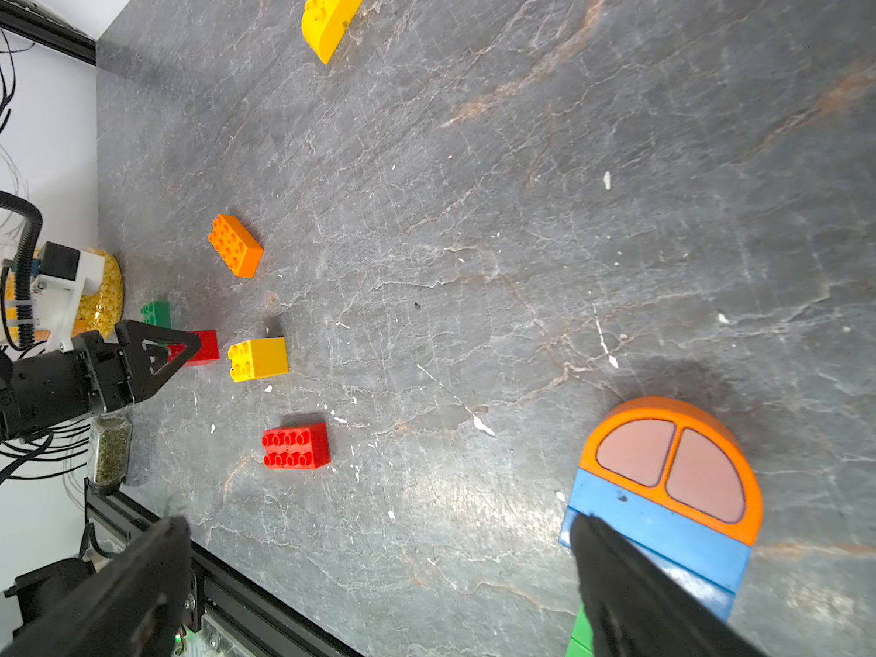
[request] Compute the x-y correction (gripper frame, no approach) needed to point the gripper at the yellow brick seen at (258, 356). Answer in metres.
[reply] 0.112 m left, 0.100 m down
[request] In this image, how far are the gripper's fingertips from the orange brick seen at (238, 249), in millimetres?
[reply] 336 mm
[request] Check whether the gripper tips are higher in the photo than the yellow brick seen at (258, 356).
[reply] No
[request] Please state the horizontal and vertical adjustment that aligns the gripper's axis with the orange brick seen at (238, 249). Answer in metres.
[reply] 0.142 m left, 0.030 m down
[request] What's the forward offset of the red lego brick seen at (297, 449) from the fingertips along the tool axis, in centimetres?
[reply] 18.7 cm
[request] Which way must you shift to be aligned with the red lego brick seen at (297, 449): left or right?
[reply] Left
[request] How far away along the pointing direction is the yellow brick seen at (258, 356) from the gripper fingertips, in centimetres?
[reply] 23.4 cm
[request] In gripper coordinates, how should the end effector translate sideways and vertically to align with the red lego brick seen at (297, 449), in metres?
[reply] 0.074 m left, 0.157 m down
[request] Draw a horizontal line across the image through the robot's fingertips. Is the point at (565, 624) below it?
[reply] Yes
